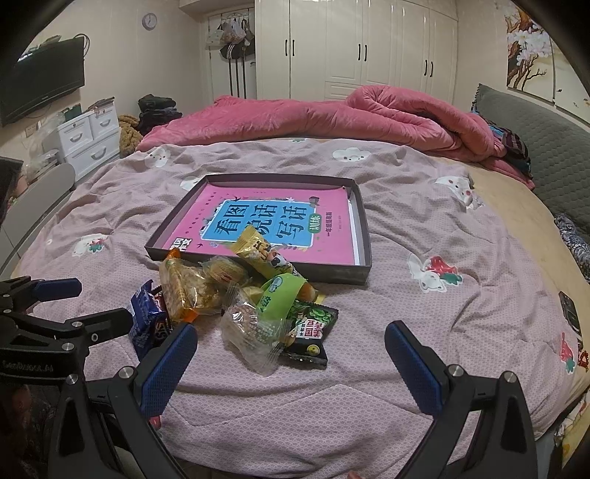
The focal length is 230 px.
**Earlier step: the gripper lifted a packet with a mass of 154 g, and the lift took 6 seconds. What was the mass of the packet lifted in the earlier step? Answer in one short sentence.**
The packet had a mass of 154 g.

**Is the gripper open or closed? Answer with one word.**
Open

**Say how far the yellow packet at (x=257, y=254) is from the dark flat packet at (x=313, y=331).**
The distance separating the yellow packet at (x=257, y=254) and the dark flat packet at (x=313, y=331) is roughly 9.4 cm.

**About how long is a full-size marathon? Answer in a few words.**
About 42.2 kilometres

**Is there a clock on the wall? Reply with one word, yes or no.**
Yes

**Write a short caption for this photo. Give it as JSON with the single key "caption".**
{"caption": "A robot gripper over a bed with a pile of snack packets beside a pink and black box lid"}

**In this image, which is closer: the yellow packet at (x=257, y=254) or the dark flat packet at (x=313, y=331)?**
Weighing the yellow packet at (x=257, y=254) against the dark flat packet at (x=313, y=331) for camera distance, the nearer is the dark flat packet.

